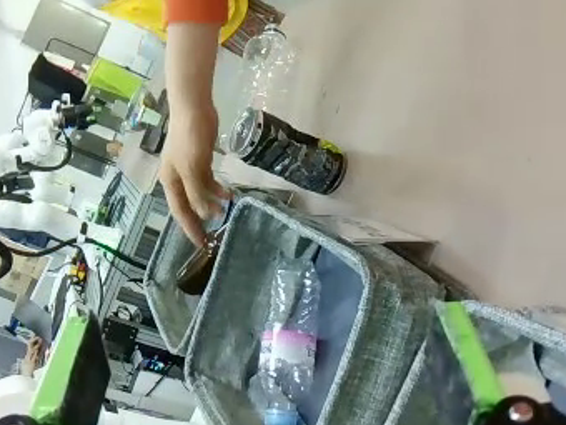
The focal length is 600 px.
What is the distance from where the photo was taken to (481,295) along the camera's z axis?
17.32 inches

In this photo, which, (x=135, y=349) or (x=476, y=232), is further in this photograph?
(x=135, y=349)

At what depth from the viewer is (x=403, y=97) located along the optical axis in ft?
2.089

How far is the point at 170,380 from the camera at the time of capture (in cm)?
262.9

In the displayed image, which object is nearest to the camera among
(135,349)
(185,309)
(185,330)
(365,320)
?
(365,320)

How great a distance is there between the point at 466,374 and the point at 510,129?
0.398 m

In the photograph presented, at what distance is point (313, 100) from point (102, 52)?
5.114 meters

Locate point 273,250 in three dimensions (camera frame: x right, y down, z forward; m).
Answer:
(-0.010, 0.043, 0.680)

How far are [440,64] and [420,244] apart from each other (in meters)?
0.205

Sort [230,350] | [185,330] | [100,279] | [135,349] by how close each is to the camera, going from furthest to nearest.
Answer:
[135,349]
[100,279]
[185,330]
[230,350]

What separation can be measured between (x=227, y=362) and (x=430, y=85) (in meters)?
0.375

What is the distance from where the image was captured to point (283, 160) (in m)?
0.655

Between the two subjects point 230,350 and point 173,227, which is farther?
point 173,227

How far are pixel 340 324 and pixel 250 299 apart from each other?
13.7cm

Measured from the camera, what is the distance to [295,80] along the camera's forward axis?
928 millimetres

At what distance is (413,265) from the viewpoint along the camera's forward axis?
469mm

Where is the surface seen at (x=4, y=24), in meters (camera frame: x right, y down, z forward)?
(-2.578, -1.717, 4.982)

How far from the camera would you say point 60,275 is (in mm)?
2727

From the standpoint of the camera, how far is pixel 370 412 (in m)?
0.408

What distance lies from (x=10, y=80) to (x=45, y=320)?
3.066m

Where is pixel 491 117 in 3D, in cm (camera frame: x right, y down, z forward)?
(18.0, -7.9, 49.4)

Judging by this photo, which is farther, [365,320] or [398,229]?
[398,229]

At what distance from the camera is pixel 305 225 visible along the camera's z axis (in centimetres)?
50.0
